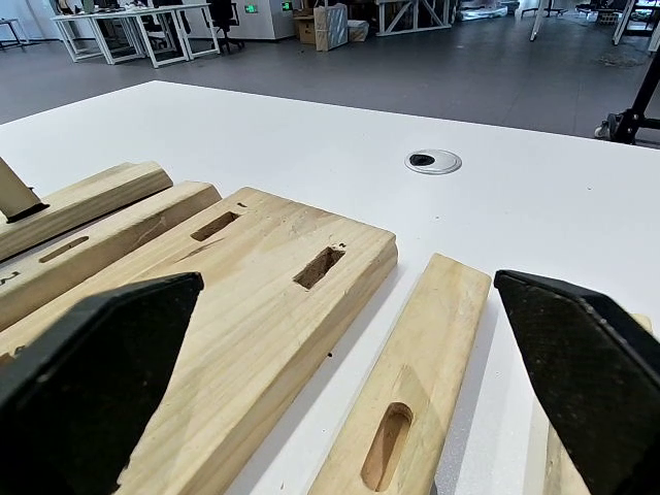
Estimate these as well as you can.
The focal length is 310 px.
The segment joining the surface at (400,345) and the surface at (271,107) has a length of 0.494 metres.
The distance between the camera and the surface at (400,345) comes out to 0.142 metres.
As the crow flies, the surface at (589,252) to the surface at (399,133) is 0.256 metres.
Relative to the surface at (591,260), the surface at (271,107) is further back by 0.306 metres.
In the real scene, the surface at (439,128) and the surface at (591,260) are separated by 0.256 metres, point to point.
The surface at (399,133) sits 0.394 metres from the camera.
The distance from the camera to the surface at (439,128) is 0.397 metres.
From the lens, the surface at (646,216) is about 0.240 metres away.
